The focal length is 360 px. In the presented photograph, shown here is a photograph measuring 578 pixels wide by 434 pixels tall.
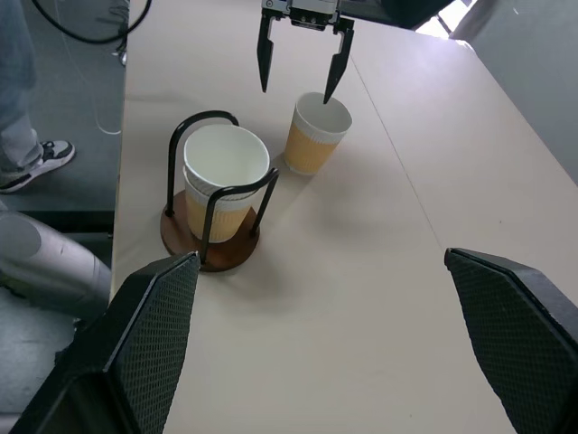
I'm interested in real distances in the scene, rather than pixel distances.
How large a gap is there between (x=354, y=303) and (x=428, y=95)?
46.7 centimetres

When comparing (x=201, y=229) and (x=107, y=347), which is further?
(x=201, y=229)

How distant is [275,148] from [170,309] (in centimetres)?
40.0

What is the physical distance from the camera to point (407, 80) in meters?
0.664

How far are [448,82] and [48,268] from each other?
2.512ft

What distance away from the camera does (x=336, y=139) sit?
409 mm

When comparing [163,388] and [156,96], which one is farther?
[156,96]

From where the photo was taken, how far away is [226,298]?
337 mm

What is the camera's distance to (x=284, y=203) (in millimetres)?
421

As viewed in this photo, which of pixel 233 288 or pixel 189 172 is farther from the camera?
pixel 233 288

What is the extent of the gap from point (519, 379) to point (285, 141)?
431mm

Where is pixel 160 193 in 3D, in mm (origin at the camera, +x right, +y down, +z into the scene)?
(-132, -26, 377)

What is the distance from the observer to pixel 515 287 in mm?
74

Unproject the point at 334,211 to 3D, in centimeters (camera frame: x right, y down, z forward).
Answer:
(6.1, -0.9, 43.7)

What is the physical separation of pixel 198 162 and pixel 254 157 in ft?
0.158

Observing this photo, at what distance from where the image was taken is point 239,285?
348 mm

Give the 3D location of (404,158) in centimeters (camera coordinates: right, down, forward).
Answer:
(18.0, -9.0, 53.5)

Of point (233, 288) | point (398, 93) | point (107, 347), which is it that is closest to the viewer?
point (107, 347)

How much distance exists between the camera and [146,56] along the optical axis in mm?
486

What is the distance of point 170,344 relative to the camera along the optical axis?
0.079 meters

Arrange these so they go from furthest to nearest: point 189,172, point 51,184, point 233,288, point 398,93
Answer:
point 51,184 → point 398,93 → point 233,288 → point 189,172

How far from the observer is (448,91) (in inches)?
27.15

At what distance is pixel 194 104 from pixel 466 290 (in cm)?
43.9
